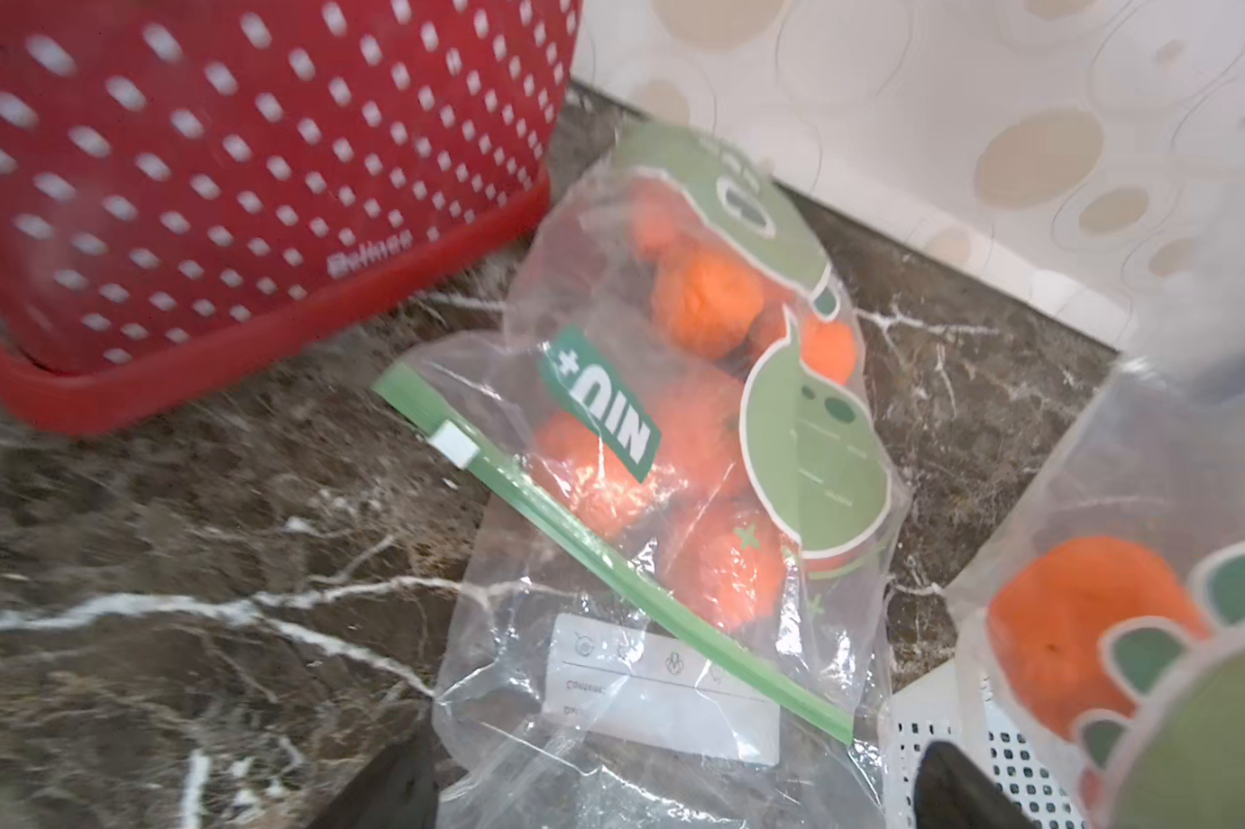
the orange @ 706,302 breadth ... 5.3 cm
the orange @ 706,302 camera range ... 29.6 cm
